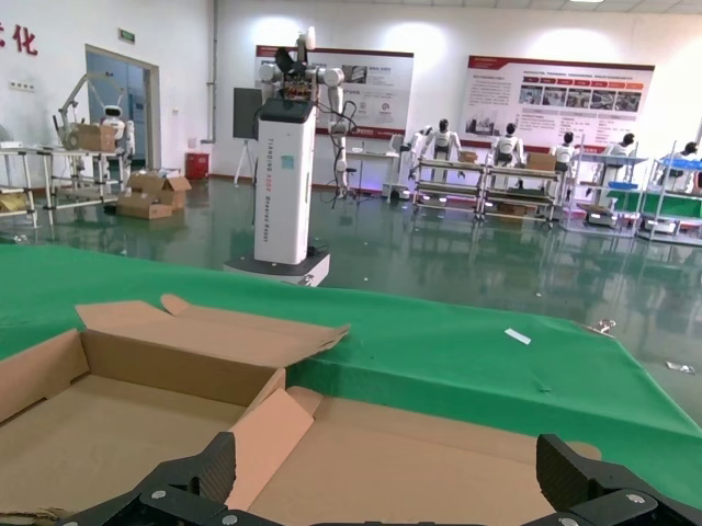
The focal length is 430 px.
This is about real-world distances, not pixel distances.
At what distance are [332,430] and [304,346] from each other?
14.1 centimetres

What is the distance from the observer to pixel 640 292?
11.637 feet

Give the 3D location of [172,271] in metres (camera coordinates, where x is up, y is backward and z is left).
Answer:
(-0.011, -0.844, 0.356)

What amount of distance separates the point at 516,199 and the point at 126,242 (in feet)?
15.535

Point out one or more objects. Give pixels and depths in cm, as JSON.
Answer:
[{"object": "empty box", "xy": [133, 407], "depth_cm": 44.1}, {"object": "bare lid", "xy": [439, 461], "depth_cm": 39.4}]

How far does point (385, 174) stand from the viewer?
6.462 m

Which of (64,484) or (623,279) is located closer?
(64,484)

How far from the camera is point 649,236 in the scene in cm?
541.3

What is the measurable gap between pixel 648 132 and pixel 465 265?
4115 mm

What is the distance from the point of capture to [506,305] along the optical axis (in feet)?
9.951

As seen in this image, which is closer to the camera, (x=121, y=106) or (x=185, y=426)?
(x=185, y=426)

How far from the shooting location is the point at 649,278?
3.904m

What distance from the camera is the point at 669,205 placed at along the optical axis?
512.7 centimetres

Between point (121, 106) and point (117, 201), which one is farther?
point (121, 106)

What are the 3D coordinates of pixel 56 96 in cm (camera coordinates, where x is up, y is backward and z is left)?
(191.5, -481.4, 336.5)

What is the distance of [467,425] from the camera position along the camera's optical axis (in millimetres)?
459

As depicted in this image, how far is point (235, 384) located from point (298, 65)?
7.926 ft

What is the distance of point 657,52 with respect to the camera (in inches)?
222.85
